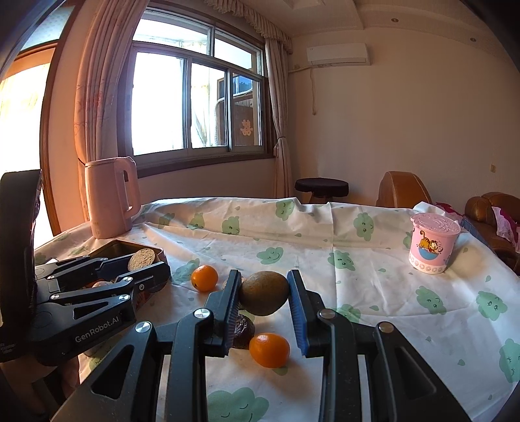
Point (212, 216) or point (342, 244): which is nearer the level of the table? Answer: Point (342, 244) is lower.
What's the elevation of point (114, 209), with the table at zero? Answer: It's 0.069 m up.
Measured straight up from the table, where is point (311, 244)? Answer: It's 0.000 m up.
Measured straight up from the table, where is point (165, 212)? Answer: Its height is 0.035 m.
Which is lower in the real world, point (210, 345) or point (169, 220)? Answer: It's point (169, 220).
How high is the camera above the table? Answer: The camera is at 0.179 m.
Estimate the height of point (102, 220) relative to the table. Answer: Its height is 0.051 m.
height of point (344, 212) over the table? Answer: Its height is 0.050 m.
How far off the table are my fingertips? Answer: The drop is 0.098 m.
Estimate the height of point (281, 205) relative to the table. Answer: Its height is 0.052 m.
